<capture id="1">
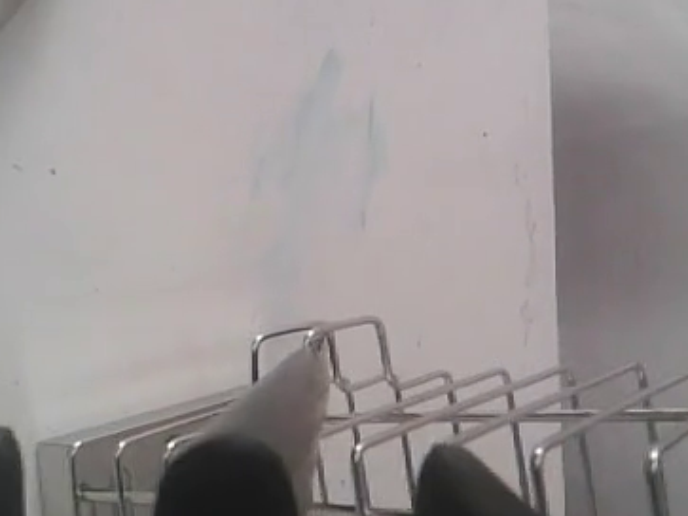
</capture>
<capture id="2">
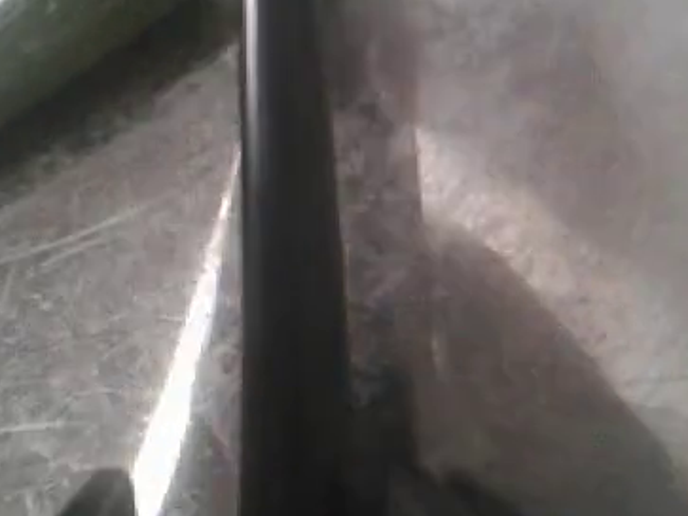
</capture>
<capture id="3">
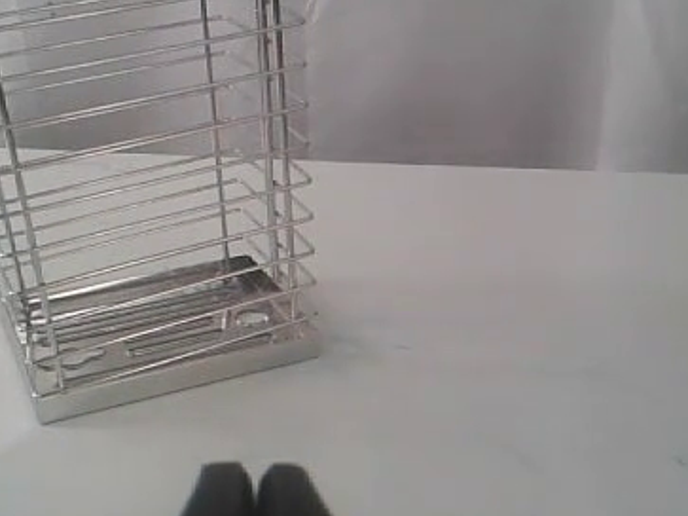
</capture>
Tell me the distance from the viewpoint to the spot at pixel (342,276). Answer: ~0.542 meters.
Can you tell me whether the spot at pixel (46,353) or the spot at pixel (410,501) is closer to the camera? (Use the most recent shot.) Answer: The spot at pixel (410,501).
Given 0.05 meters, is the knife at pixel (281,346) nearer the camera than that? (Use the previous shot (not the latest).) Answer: No.
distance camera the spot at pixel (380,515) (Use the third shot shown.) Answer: ~0.360 meters.
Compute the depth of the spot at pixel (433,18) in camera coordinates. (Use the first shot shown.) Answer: ~0.441 meters.
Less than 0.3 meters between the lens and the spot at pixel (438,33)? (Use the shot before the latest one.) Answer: Yes.
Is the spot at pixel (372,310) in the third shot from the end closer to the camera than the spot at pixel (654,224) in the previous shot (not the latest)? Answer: No.
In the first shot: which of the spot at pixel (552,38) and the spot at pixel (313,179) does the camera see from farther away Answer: The spot at pixel (552,38).
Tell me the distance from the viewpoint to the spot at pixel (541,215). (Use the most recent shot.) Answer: ~0.627 meters.
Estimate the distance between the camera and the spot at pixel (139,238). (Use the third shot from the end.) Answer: ~0.283 meters.
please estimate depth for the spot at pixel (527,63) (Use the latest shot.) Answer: ~0.777 meters.
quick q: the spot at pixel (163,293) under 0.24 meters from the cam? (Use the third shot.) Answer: No.
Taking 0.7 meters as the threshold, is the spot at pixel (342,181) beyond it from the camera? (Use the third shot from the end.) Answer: No.
